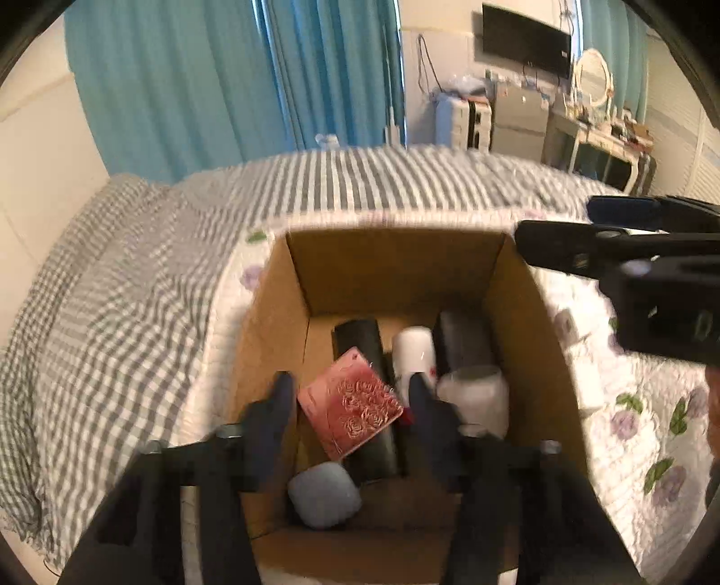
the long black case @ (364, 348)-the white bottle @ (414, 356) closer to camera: white bottle
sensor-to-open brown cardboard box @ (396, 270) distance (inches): 8.8
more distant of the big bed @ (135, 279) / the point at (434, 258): big bed @ (135, 279)
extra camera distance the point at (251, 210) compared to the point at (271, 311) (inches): 7.5
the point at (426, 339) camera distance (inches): 8.5
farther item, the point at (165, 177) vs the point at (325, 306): point at (165, 177)
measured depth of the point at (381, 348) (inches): 9.6
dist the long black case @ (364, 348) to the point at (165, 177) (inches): 42.0
